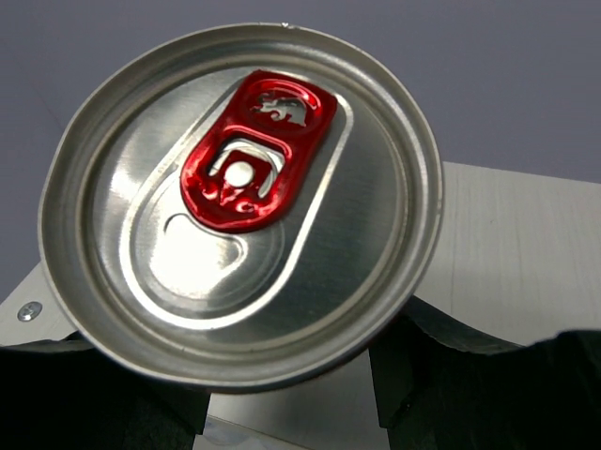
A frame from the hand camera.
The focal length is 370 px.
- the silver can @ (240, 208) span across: 8 centimeters
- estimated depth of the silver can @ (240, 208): 7 centimeters
